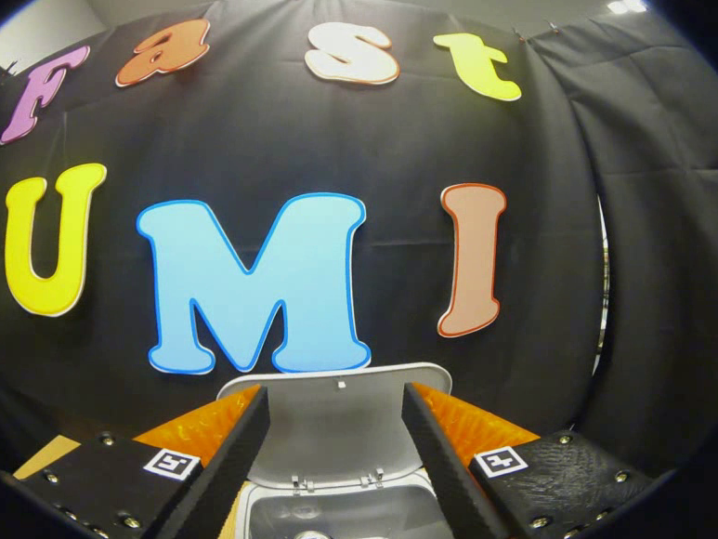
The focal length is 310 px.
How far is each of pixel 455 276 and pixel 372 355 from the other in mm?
199

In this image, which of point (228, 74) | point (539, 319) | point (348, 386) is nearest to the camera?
point (348, 386)

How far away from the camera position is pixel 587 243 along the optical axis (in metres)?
0.510

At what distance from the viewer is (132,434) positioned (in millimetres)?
352

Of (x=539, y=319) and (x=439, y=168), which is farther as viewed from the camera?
(x=539, y=319)

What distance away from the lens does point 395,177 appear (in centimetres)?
43.3

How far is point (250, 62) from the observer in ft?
1.233

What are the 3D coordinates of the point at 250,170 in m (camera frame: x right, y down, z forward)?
(-0.155, -0.162, 0.383)

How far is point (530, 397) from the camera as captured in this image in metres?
0.561

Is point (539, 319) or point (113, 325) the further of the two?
point (539, 319)

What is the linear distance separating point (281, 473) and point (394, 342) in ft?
0.927

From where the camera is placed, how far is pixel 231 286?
14.69 inches

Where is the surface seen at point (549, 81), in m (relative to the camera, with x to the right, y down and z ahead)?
(0.515, -0.544, 0.494)

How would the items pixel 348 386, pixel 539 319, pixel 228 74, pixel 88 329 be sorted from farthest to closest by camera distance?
pixel 539 319
pixel 228 74
pixel 88 329
pixel 348 386

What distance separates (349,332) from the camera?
1.350 ft

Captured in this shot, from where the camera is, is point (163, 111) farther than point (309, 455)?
Yes

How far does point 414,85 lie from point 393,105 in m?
0.085

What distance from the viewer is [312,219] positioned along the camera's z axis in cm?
39.3

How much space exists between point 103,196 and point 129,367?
320 mm

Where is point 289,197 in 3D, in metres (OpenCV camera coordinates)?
(-0.097, -0.115, 0.395)

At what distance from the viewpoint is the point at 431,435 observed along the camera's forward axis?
0.102 m

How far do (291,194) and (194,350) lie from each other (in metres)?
0.296

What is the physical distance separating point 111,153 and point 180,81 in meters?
0.190
